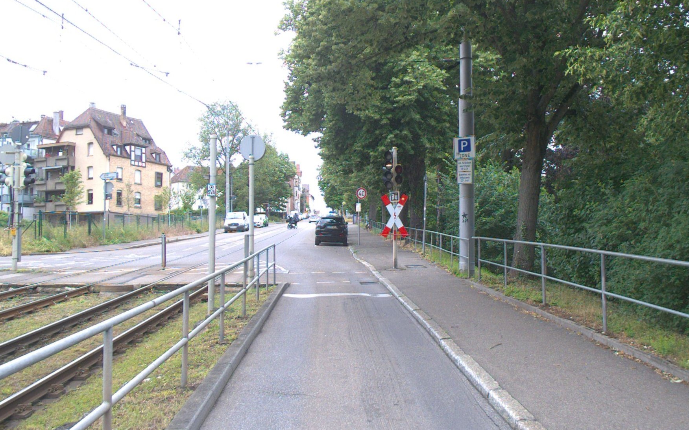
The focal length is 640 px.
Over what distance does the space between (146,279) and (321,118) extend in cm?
1294

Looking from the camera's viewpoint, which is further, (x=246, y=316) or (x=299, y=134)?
(x=299, y=134)

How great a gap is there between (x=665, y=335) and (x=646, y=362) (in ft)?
1.78

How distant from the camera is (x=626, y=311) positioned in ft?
27.9

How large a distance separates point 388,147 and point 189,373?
65.4 ft

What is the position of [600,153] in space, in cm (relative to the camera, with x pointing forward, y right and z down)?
(1512, 609, -140)

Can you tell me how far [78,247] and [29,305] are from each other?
58.0 ft

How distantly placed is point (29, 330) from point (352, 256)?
53.3 ft

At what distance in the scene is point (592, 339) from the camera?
747 centimetres

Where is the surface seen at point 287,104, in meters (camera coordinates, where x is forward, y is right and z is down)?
(31.15, -2.81, -5.18)

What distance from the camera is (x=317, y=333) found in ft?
29.0

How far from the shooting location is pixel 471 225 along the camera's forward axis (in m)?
21.5

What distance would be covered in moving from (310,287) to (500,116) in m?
6.13

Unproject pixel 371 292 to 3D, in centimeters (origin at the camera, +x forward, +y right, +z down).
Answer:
(1388, 59, 162)

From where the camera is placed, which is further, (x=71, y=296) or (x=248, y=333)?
(x=71, y=296)

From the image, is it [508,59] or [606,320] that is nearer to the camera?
[606,320]

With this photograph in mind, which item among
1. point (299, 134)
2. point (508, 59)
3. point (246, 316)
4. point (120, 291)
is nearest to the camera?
point (246, 316)

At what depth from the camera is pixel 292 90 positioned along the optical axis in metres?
30.6

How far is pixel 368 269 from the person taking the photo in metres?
20.2

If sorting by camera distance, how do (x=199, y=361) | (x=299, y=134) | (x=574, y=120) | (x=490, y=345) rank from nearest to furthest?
(x=199, y=361)
(x=490, y=345)
(x=574, y=120)
(x=299, y=134)

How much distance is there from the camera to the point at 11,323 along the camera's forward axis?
1211 centimetres

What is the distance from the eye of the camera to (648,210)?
8769 millimetres

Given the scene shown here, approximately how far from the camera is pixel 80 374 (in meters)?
8.06
